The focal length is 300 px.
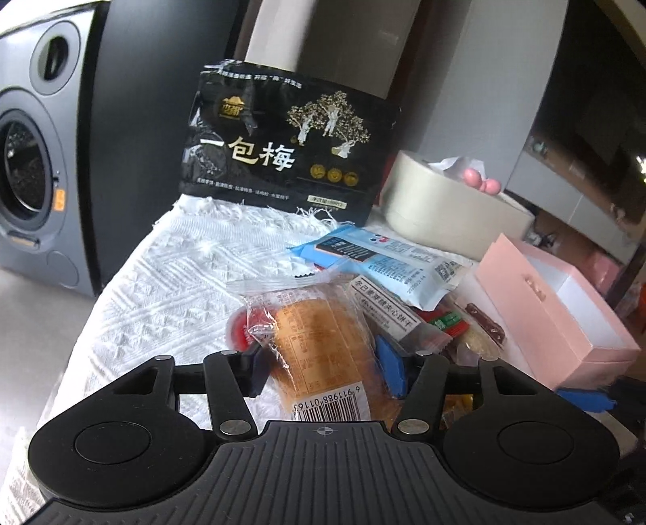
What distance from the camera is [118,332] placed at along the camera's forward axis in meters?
0.151

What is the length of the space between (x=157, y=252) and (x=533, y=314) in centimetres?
35.3

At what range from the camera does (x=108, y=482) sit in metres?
0.036

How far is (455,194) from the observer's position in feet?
1.113

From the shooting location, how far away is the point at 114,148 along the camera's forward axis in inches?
20.56

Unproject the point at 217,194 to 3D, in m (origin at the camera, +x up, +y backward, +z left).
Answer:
(0.083, -0.323, 0.120)

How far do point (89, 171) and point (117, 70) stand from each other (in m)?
0.257

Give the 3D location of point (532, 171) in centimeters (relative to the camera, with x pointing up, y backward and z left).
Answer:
(42.6, -105.6, -93.0)

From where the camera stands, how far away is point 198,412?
0.131m

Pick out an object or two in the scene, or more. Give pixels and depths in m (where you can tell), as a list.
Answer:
- blue pack (380, 259): 0.240 m
- white cloth (170, 283): 0.199 m
- large black plum bag (283, 141): 0.315 m
- clear-wrapped bread roll (319, 347)

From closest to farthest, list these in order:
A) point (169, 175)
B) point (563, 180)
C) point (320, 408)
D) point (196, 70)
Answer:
point (320, 408)
point (196, 70)
point (169, 175)
point (563, 180)

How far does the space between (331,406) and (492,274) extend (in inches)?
11.77

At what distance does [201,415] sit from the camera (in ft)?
0.428

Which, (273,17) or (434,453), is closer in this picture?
(434,453)

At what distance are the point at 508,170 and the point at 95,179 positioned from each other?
142.4 centimetres

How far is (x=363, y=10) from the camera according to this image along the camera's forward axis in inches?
24.11

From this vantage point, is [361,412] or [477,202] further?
[477,202]

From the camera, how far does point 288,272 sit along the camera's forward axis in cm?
25.2
